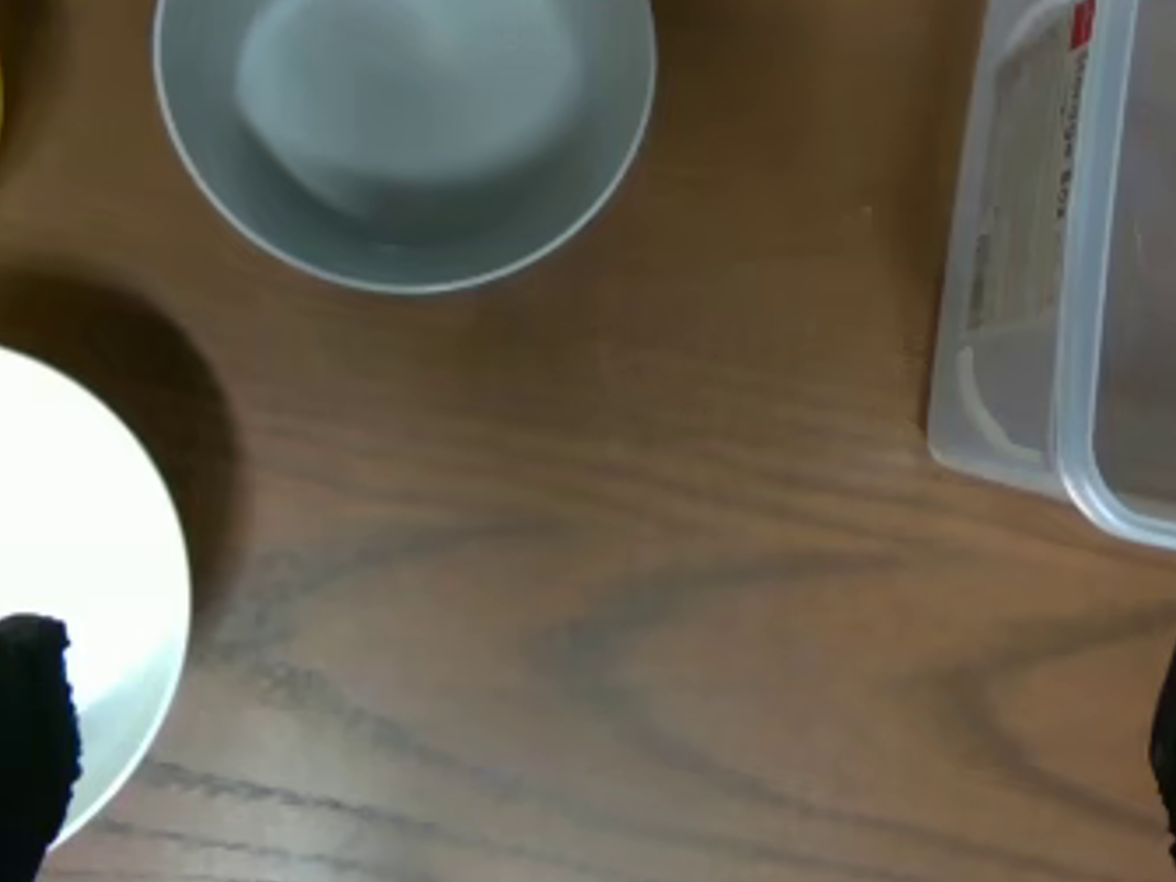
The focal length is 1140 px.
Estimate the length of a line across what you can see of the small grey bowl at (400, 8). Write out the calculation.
True size ~ 12.1 cm
Opposite edges: (155, 52), (652, 52)
Apparent size = 652 - 155 = 497 px
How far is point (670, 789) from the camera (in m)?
0.307
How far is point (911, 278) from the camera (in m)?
0.335
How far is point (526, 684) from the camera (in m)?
0.305
